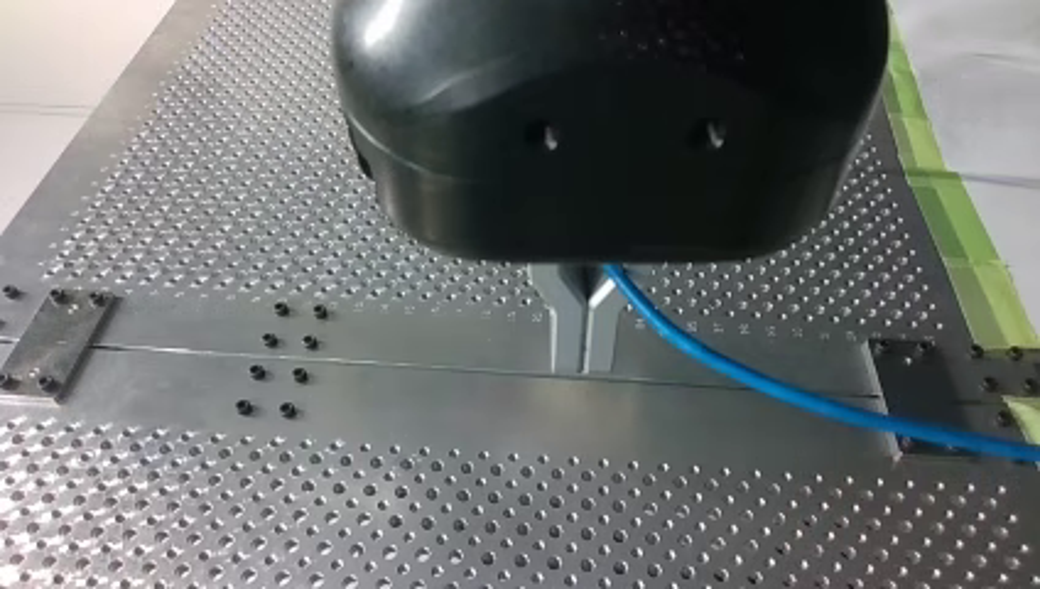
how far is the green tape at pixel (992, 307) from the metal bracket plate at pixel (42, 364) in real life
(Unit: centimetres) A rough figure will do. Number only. 72
